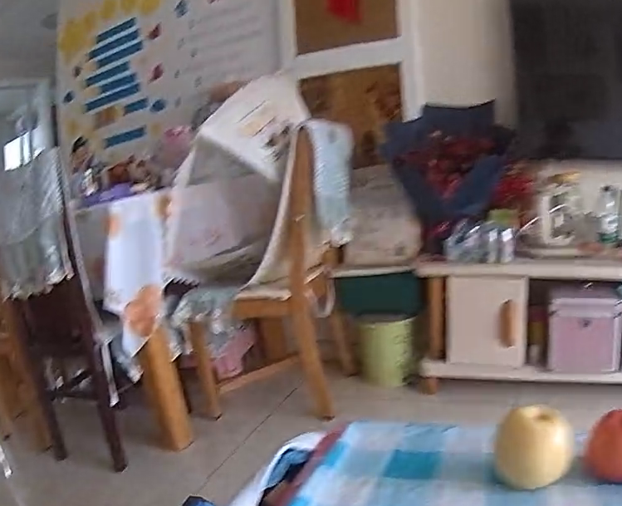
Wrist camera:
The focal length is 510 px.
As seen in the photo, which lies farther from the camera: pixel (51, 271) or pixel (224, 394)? Pixel (224, 394)
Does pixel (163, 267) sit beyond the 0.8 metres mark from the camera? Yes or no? Yes
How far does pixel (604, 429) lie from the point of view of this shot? Approx. 0.40 metres
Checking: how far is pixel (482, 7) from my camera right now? Approx. 1.61 metres
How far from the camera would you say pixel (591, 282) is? Approx. 1.41 metres
